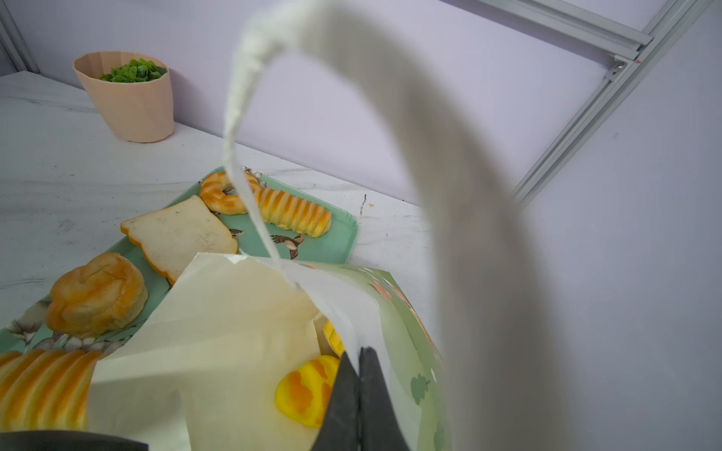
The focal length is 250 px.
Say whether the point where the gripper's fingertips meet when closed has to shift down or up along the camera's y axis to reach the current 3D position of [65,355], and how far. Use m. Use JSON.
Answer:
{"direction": "down", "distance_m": 0.078}

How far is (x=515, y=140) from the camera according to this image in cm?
51.3

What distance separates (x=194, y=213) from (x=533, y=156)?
2.143 feet

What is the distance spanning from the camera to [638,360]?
301mm

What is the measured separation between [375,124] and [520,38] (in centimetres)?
27.5

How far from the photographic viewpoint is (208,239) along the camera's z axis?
39.3cm

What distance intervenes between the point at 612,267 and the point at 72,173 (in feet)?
2.846

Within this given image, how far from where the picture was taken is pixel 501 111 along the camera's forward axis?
1.589ft

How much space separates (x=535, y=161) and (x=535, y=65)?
18.1 centimetres

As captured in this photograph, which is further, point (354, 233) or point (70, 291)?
point (354, 233)

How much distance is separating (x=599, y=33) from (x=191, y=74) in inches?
29.12

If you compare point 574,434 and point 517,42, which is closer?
point 574,434

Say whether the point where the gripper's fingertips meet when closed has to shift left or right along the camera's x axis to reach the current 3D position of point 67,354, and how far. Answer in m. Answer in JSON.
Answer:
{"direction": "left", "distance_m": 0.289}

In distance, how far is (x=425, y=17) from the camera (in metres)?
0.418

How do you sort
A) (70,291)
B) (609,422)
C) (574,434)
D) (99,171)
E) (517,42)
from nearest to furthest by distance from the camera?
(70,291), (609,422), (574,434), (517,42), (99,171)

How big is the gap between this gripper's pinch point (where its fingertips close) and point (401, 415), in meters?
0.027

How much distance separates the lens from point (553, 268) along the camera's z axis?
0.452 metres

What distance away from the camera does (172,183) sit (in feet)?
1.560

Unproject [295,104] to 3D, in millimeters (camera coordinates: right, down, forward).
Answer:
(-134, -232, 549)

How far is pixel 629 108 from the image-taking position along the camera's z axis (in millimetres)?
394

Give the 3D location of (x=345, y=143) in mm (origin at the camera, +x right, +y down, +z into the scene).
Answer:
(-27, -162, 583)

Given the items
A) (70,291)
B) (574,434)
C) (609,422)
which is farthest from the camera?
(574,434)

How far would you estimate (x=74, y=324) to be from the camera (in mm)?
268

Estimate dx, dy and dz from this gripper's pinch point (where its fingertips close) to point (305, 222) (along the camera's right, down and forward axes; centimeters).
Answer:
(-8.8, -4.4, 35.2)

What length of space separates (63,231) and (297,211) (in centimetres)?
33.3

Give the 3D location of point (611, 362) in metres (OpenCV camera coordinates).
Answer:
(0.330, 0.175, 0.327)

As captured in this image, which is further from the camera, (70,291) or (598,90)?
(598,90)
